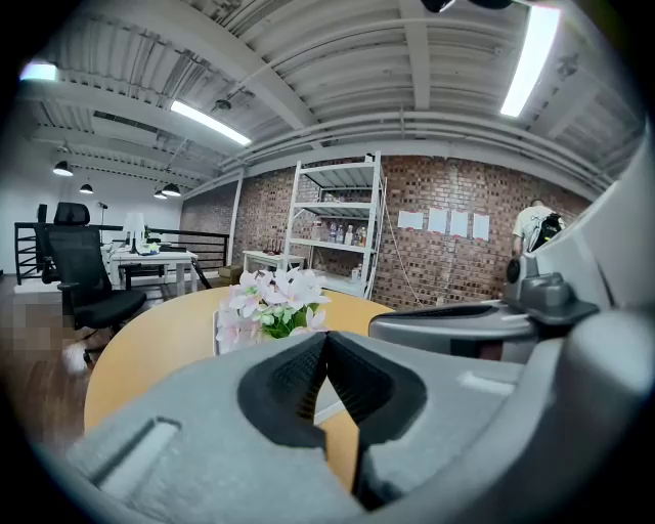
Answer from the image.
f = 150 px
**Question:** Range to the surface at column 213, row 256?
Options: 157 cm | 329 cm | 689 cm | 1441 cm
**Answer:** 329 cm

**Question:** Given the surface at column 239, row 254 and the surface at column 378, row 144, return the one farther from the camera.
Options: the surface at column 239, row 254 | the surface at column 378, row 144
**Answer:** the surface at column 239, row 254

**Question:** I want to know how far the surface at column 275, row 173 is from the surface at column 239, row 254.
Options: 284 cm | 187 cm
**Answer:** 187 cm

